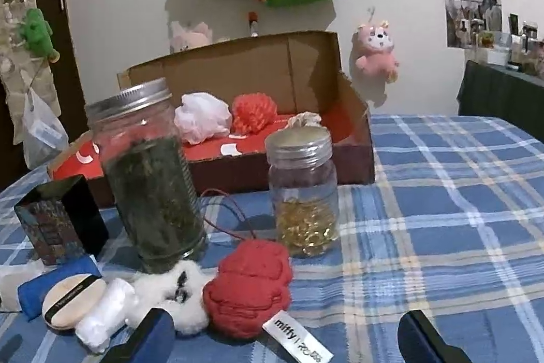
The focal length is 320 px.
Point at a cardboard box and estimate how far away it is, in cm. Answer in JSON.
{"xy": [296, 68], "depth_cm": 45.9}
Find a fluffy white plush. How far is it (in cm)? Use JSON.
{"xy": [176, 290], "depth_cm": 19.1}
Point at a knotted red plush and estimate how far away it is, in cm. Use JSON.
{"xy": [248, 290], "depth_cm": 15.4}
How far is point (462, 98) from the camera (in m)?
1.184
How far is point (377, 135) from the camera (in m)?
0.399
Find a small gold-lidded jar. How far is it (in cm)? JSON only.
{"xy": [299, 154], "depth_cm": 17.7}
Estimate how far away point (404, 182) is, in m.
0.282
